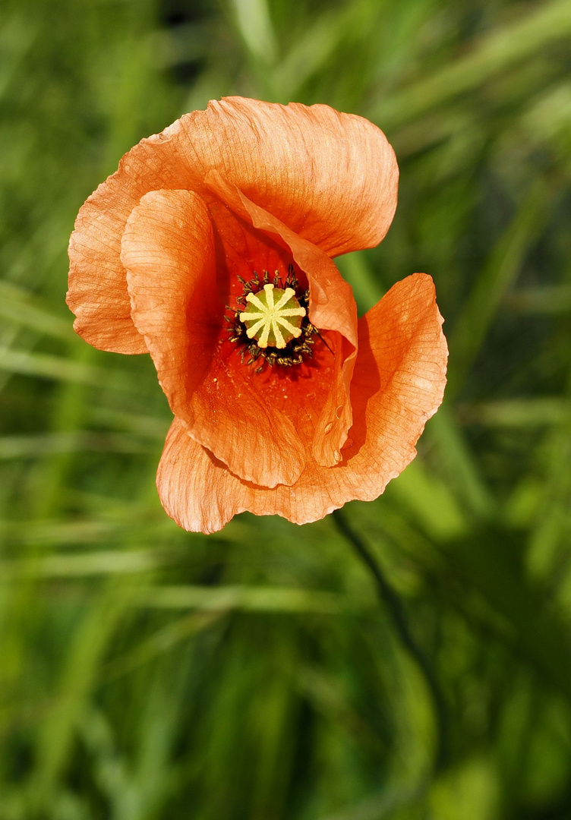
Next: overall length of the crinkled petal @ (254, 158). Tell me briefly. 4.4 centimetres.
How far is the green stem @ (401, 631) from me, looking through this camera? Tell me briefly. 16.7 centimetres.
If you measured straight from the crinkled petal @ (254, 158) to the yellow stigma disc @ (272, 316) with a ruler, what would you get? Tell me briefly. Roughly 2.7 centimetres in a straight line.
